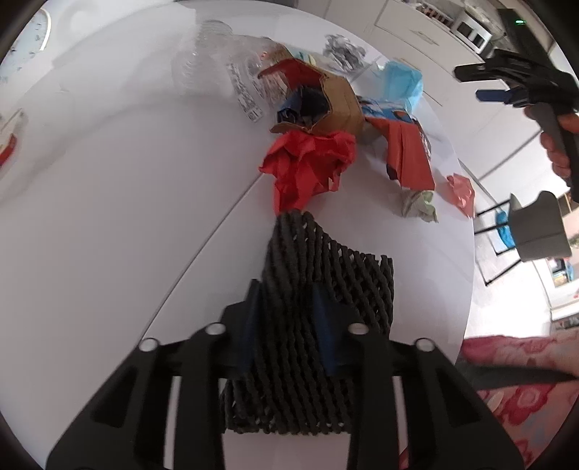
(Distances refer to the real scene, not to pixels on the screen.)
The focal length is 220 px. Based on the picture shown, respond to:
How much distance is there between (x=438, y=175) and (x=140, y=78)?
1.242 ft

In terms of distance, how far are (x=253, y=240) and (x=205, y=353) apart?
8.4 cm

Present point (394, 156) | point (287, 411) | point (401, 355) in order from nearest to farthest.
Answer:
1. point (401, 355)
2. point (287, 411)
3. point (394, 156)

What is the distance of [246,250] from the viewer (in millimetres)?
136

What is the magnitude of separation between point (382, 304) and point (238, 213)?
10.6 cm

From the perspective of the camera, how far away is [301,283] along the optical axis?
0.113 metres

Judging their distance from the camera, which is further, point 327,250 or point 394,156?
point 394,156

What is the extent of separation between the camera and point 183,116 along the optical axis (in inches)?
6.43

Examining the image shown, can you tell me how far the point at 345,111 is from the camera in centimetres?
13.3

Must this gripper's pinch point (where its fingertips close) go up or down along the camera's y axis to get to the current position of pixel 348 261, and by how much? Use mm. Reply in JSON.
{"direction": "up", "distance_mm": 21}

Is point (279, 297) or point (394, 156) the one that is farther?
point (394, 156)

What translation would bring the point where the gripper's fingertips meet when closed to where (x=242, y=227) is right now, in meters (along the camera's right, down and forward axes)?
(-0.027, -0.041, 0.009)

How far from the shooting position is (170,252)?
0.409ft

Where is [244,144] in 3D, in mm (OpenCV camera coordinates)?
(-32, -73, 163)

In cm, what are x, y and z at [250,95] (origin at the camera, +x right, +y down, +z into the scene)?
(-3.5, -14.0, 18.7)

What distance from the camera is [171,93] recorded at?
6.78 inches

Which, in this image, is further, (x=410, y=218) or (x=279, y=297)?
(x=410, y=218)

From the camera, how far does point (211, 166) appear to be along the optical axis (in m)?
0.151

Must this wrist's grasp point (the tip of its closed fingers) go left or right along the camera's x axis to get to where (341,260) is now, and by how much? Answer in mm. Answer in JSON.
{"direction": "right", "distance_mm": 33}

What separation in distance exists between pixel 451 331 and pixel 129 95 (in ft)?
1.328

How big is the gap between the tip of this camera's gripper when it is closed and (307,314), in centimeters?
2.5

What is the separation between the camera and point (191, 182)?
0.470 feet

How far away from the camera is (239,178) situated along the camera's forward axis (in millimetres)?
152

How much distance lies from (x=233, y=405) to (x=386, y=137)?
0.203 metres

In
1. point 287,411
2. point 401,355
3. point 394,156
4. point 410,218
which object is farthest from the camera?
point 410,218

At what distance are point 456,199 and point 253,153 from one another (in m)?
0.231

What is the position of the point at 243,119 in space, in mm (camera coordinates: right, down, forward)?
(-37, -102, 173)
